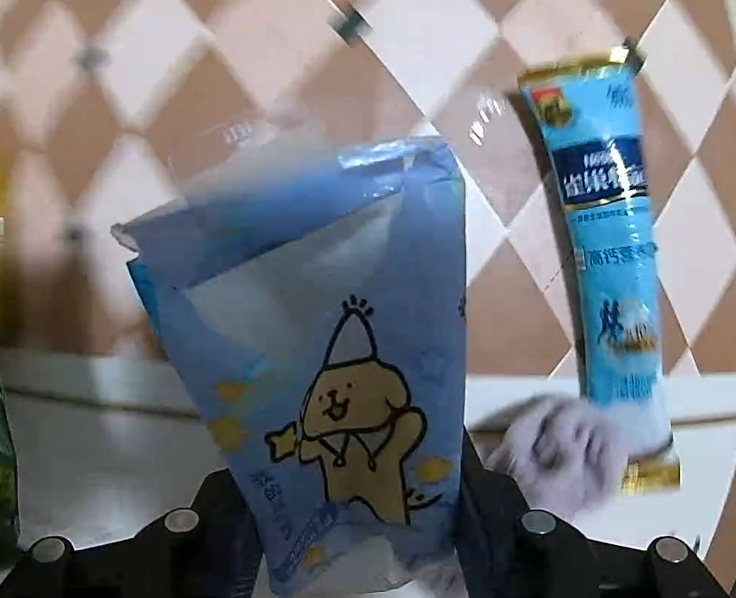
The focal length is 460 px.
[request] Report the point-to-point distance between the spot at x=133, y=17 and the spot at x=127, y=376. [m]
[reply] Approximately 0.165 metres
[request] Of the spot at x=366, y=251 and the spot at x=608, y=368, is the latter farther from the camera? (Y/N)
[reply] Y
[request] Need depth of the spot at x=127, y=376 from the camera. [m]
[reply] Approximately 0.179 metres
